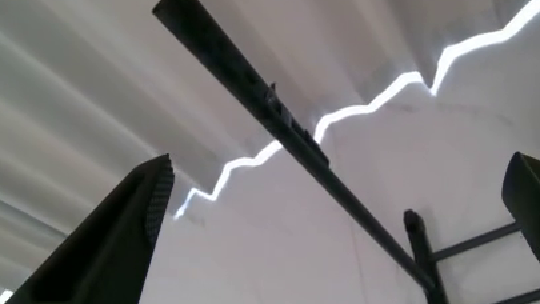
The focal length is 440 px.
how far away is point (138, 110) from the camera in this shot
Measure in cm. 125.8
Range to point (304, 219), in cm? 114.7
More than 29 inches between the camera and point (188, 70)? yes
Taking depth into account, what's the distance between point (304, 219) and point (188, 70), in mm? 502
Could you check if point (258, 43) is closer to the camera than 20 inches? no
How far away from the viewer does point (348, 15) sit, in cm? 111.5
